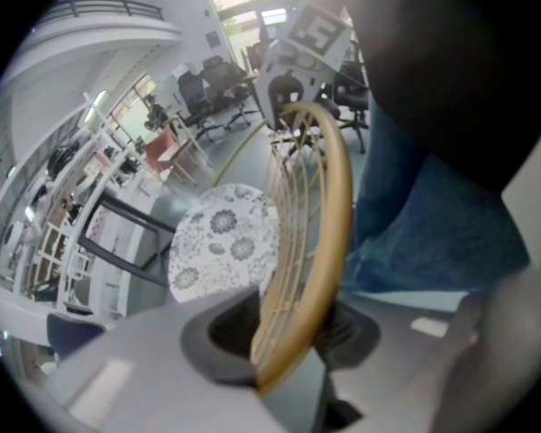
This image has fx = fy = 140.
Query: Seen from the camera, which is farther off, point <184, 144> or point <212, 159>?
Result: Point <212, 159>
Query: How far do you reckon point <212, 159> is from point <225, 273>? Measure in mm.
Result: 1634 millimetres
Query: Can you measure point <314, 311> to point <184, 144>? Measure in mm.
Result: 1576 millimetres
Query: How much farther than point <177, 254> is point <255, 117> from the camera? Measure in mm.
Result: 1526 millimetres
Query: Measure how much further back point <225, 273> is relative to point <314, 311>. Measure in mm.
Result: 260 millimetres
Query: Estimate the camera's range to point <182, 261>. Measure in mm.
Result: 372 millimetres
